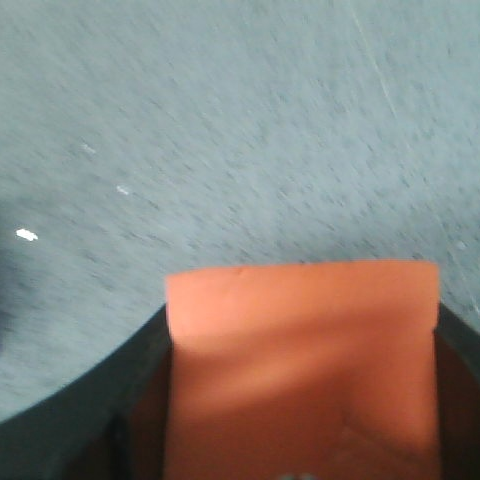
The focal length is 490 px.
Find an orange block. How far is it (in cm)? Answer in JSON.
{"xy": [303, 374], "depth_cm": 9.4}
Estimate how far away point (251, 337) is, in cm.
9.5
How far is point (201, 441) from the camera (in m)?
0.092
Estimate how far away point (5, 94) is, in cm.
28.6
